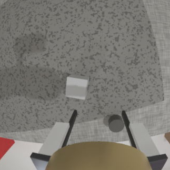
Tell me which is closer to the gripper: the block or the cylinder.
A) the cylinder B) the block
B
